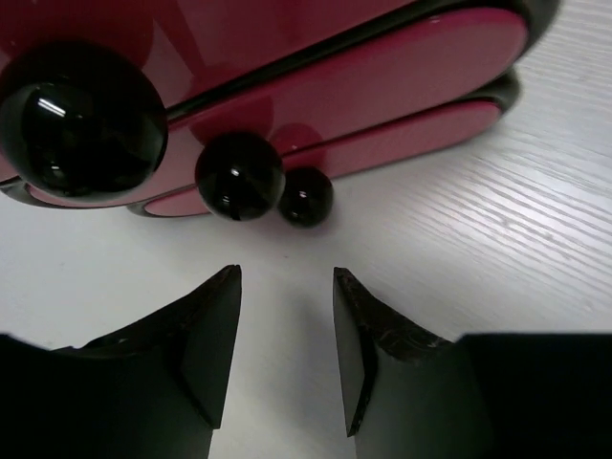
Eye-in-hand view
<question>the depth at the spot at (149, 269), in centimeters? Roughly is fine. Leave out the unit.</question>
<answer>26</answer>
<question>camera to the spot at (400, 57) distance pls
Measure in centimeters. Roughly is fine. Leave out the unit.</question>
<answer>10</answer>
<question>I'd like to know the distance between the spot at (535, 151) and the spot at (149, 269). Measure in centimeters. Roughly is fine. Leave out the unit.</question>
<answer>24</answer>
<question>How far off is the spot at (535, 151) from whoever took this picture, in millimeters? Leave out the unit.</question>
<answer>175</answer>
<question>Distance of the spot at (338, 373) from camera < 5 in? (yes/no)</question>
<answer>No.</answer>
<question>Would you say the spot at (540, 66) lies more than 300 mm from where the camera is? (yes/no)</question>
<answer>No.</answer>
